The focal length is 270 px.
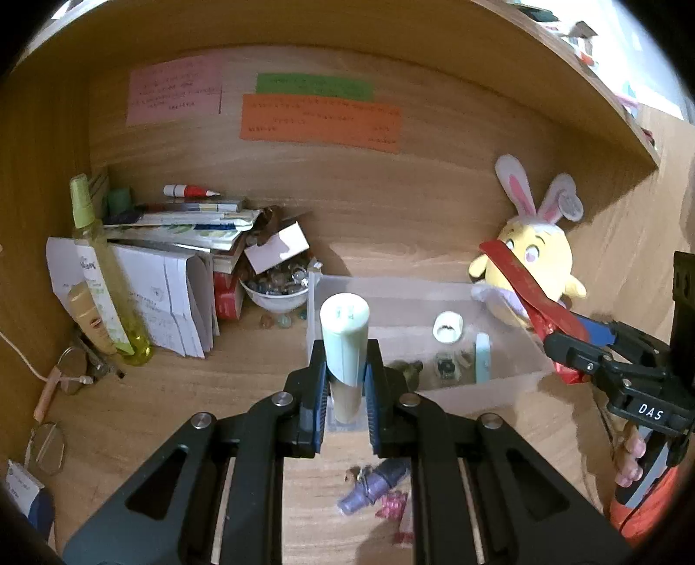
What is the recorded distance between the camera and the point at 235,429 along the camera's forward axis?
67 mm

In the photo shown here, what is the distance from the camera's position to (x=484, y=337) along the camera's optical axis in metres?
0.316

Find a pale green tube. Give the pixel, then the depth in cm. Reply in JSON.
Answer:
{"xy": [345, 330], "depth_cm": 8.5}

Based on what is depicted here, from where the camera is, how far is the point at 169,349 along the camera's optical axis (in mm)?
264

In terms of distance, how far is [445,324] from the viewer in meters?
0.326

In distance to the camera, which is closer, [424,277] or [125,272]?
[125,272]

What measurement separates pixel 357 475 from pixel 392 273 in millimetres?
320

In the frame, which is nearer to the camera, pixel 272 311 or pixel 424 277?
pixel 272 311

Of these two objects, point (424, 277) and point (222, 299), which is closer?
point (222, 299)

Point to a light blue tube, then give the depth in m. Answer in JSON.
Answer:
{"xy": [482, 363], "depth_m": 0.293}

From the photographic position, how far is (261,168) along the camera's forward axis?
0.314m

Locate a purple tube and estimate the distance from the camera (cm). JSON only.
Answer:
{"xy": [373, 482], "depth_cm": 17.0}

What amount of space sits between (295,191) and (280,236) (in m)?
0.082

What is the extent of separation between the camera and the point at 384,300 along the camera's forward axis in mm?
333

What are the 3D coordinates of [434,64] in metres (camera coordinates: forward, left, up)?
(0.243, -0.111, 0.275)

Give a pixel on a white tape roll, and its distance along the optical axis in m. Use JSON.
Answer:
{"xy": [447, 327], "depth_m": 0.330}

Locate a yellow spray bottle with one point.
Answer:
(102, 269)

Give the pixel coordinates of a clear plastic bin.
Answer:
(517, 378)

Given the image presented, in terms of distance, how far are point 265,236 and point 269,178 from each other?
0.097m

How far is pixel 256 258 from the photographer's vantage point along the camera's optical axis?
11.87 inches

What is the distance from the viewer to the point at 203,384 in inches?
9.55

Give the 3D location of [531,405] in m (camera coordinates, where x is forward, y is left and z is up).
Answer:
(0.262, -0.243, -0.163)

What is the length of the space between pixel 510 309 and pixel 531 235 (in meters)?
0.121
